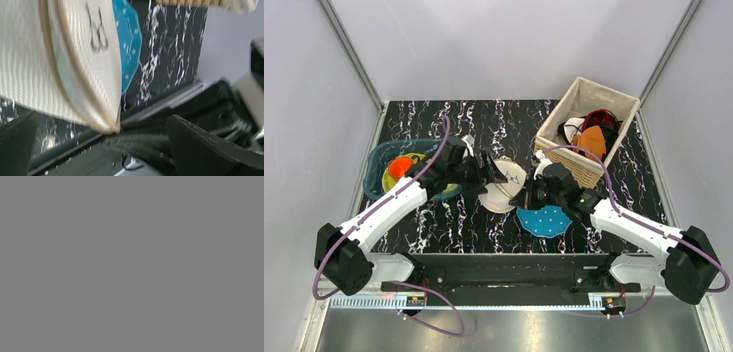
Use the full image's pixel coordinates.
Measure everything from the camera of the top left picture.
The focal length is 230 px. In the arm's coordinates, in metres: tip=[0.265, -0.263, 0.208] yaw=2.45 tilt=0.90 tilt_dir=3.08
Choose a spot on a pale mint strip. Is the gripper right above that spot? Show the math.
Pale mint strip: pixel (67, 80)
Where the gripper would land: (69, 100)
Offset right in the picture ≈ -0.001 m
Offset up in the picture ≈ 0.016 m
Picture right, in the arm's axes = (cos(yaw), sin(yaw)) = (cos(2.45), sin(2.45)) = (-0.770, 0.638)
Picture up, in the arm's axes = (-sin(yaw), cos(yaw)) = (-0.638, -0.770)
Move = offset right × picture right + offset up × picture up = -0.001 × (-0.770, 0.638) + 0.016 × (-0.638, -0.770) = (-0.009, -0.013) m
Target = tip + move = (0.265, -0.263) + (-0.009, -0.013) = (0.256, -0.276) m
Distance to move = √((-0.009)² + (-0.013)²) = 0.016 m
Lined up (within 0.02 m)? 0.016 < 0.02, so yes
